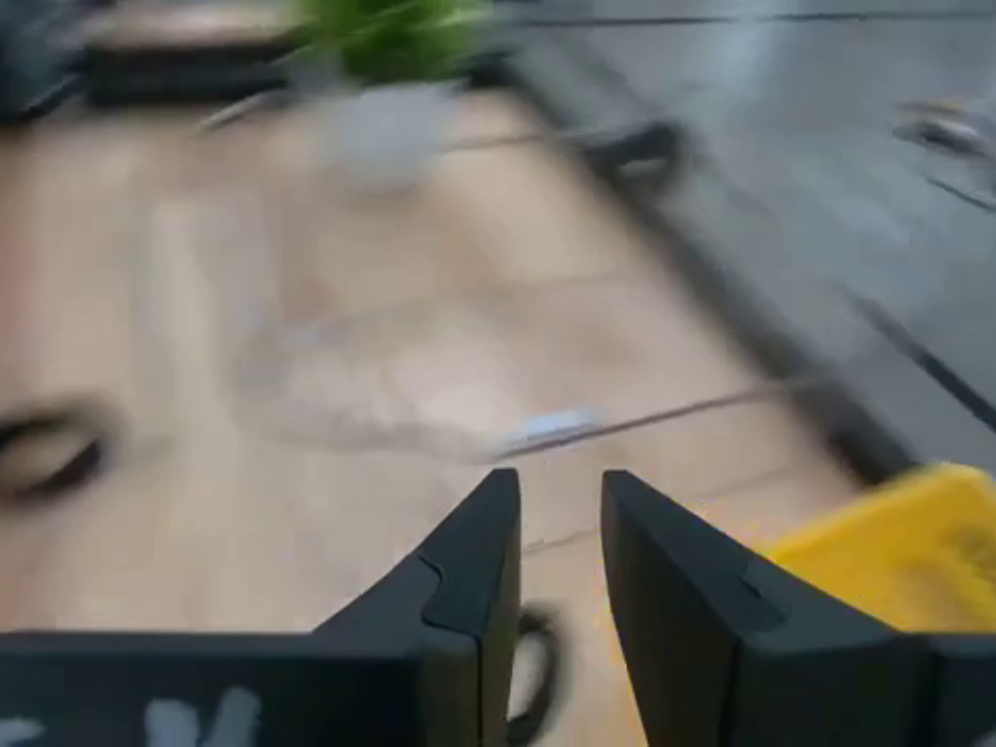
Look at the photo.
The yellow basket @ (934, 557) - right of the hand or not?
yes
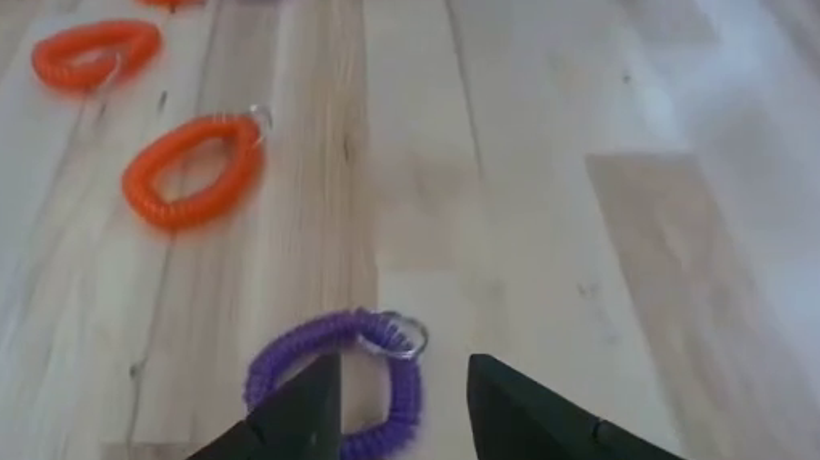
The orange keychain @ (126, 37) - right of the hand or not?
no
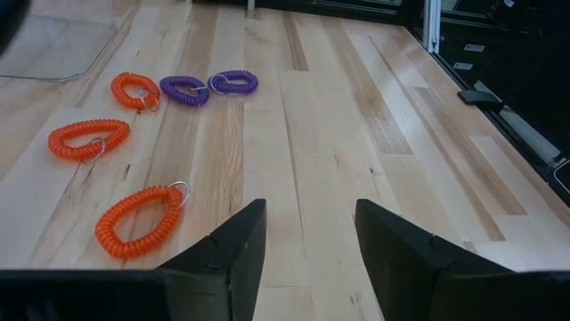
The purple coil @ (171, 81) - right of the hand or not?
no
